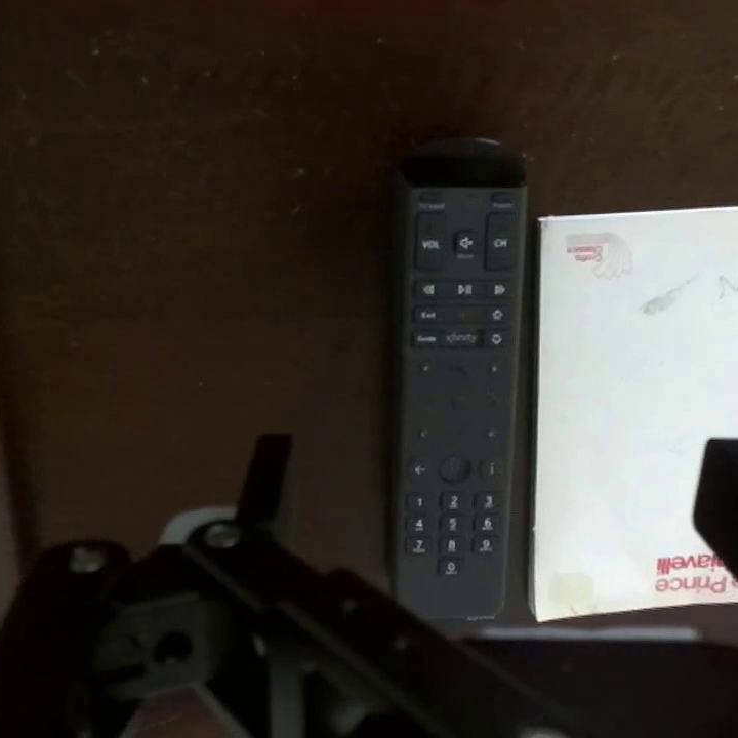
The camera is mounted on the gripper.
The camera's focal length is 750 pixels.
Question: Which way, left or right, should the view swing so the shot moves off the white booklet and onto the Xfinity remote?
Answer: Left.

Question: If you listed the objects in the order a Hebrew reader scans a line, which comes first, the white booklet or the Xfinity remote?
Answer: The white booklet.

